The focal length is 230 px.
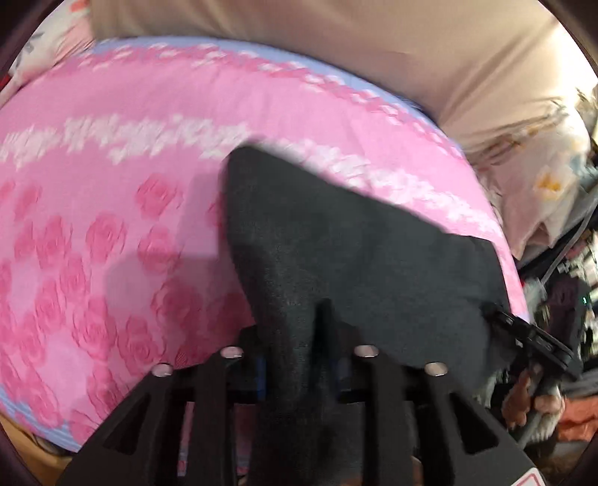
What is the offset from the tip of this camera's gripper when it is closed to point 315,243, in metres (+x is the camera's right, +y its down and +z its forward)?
(0.010, -0.040, 0.014)

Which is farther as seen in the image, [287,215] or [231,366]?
[287,215]

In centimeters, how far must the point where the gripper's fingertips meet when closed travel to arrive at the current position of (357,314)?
4.0

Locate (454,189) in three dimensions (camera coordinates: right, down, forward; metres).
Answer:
(0.304, -0.122, 0.373)

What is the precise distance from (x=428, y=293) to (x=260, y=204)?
0.504 feet

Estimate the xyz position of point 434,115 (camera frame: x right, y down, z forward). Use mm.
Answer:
(409, -417, 532)

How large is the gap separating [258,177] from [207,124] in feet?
0.351

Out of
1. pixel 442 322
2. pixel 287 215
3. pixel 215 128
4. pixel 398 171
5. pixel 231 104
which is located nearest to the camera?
pixel 287 215

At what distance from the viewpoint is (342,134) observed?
10.79 inches

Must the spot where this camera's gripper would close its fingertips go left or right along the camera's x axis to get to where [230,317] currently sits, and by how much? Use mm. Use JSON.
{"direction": "left", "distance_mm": 41}

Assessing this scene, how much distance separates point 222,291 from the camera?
13.2cm

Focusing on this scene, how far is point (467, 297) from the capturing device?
0.193 metres

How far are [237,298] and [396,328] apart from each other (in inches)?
4.45

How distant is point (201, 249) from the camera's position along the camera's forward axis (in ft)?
0.454

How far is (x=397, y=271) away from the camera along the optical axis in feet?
0.555

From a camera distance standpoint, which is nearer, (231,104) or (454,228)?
(231,104)

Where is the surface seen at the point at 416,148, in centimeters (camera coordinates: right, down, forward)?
(22.7, -20.0, 37.8)

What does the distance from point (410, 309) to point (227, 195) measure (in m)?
0.161

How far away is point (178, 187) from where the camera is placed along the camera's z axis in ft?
0.489

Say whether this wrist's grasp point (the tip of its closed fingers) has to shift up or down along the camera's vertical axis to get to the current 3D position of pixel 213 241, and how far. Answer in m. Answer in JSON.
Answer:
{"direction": "up", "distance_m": 0.041}

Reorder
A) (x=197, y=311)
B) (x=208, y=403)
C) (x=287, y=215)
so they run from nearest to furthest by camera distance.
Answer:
1. (x=208, y=403)
2. (x=197, y=311)
3. (x=287, y=215)

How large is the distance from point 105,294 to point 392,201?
0.276 meters

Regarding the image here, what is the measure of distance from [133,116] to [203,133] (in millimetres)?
87

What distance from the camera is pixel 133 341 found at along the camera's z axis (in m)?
0.096

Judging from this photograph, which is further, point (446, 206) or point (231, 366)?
point (446, 206)

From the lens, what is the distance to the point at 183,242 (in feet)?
0.443

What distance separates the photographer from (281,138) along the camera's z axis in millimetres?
219
